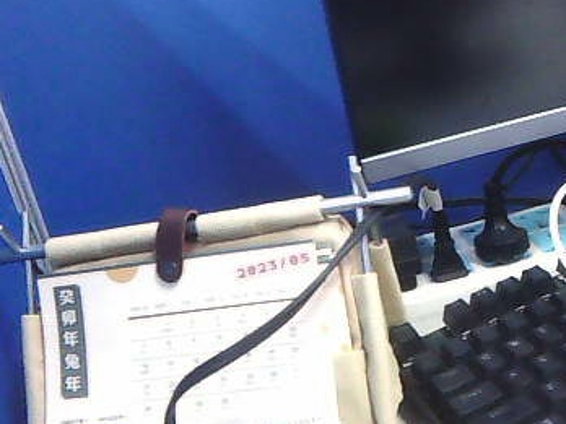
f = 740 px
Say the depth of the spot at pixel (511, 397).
388 millimetres
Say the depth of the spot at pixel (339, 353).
383 millimetres
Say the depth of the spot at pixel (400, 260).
497 millimetres
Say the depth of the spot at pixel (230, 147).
582 millimetres
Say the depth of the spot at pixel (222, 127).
575 millimetres
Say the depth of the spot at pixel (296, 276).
385 millimetres
